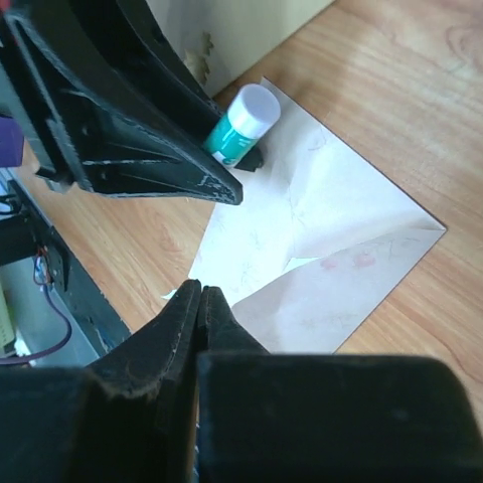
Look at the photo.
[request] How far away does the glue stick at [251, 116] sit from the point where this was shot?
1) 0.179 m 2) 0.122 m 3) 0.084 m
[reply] 1)
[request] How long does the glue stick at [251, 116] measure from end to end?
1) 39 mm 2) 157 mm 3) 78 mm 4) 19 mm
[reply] 1)
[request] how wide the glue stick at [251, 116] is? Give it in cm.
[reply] 1.8 cm
